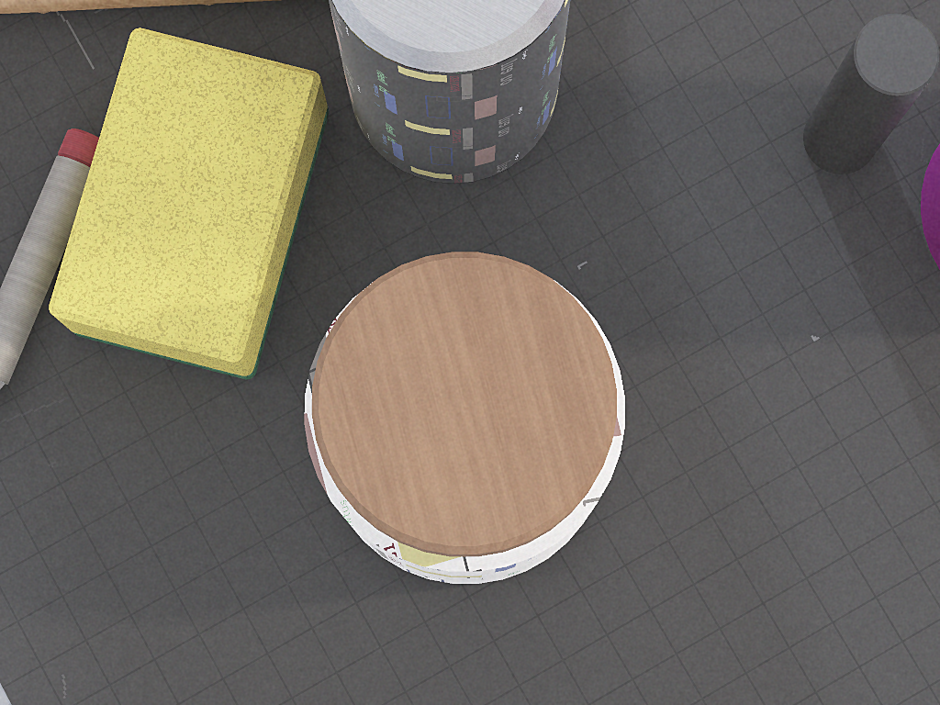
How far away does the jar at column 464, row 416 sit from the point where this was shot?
20.1 inches

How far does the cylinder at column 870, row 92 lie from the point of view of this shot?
21.1 inches

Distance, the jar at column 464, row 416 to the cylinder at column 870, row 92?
5.7 inches

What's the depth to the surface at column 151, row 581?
23.5 inches

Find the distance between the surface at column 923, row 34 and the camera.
21.1 inches

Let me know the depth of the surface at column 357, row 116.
23.8 inches

